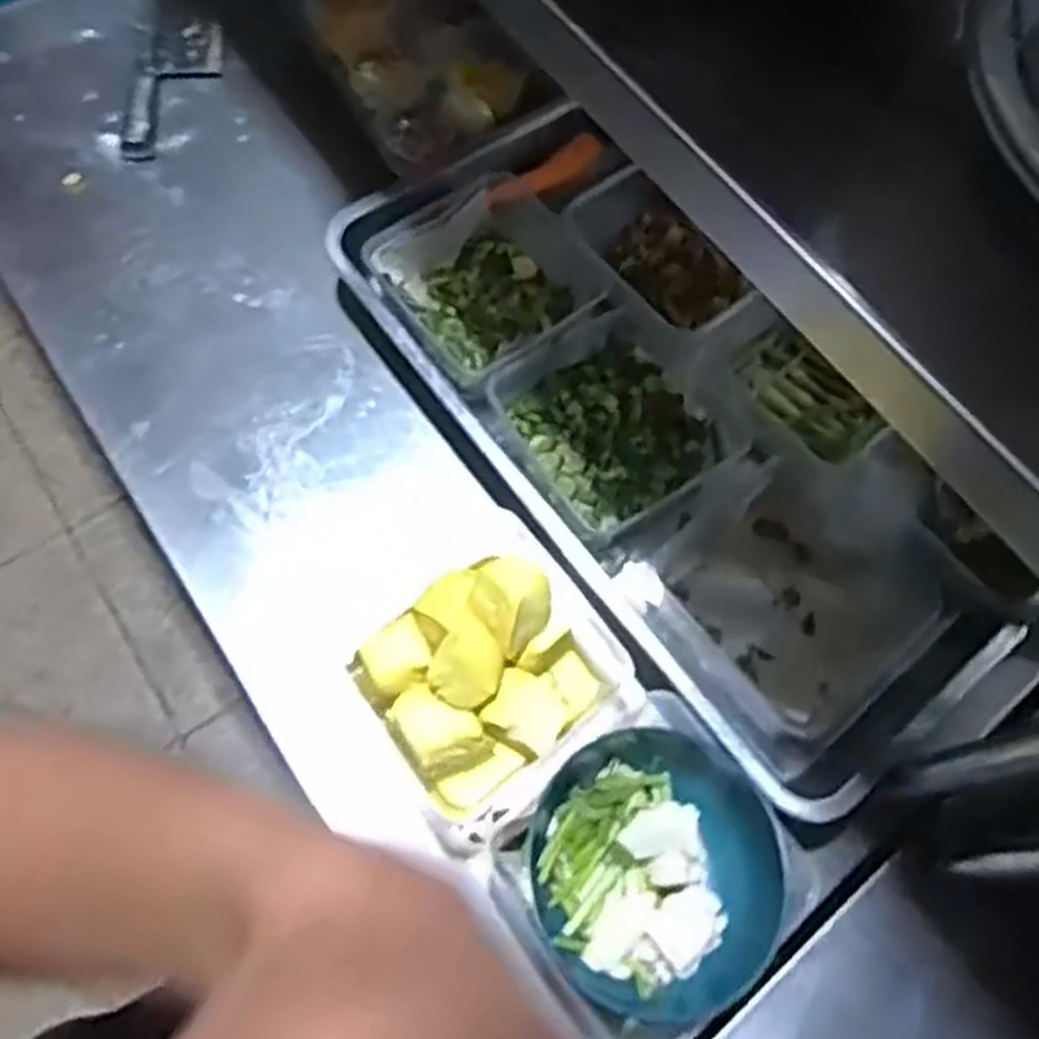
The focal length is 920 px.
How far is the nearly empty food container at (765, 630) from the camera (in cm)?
71.1
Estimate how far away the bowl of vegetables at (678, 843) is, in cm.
58.5
